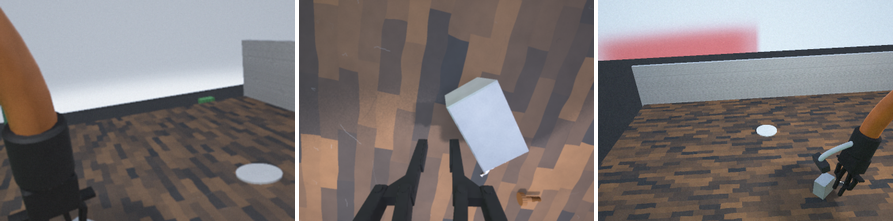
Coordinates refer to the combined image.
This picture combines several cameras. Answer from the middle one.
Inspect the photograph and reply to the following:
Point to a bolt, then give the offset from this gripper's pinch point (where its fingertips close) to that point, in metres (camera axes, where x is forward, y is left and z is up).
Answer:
(525,199), offset (0.043, -0.101, -0.077)

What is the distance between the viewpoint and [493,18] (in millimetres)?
125

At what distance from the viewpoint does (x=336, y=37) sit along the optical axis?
0.125 meters

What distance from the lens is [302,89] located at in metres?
0.136

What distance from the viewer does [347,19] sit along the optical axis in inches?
4.81

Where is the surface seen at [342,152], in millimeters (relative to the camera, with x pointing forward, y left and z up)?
(156, 116, -47)

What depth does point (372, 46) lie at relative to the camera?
5.06 inches

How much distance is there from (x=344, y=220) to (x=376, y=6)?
0.823 feet

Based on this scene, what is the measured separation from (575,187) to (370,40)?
290 mm

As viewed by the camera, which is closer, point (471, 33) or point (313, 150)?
point (471, 33)

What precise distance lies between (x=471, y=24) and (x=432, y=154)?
137 millimetres

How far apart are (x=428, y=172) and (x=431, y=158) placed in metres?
0.020

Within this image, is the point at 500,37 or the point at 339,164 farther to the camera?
the point at 339,164

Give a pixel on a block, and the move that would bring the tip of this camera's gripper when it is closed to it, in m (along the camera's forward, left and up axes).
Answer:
[485,122], offset (-0.028, -0.033, 0.020)

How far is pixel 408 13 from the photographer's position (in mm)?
122

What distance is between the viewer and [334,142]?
0.498 ft

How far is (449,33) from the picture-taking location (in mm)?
128

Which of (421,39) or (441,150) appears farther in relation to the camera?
(441,150)

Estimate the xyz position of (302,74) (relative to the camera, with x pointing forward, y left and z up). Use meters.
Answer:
(0.133, 0.137, 0.035)
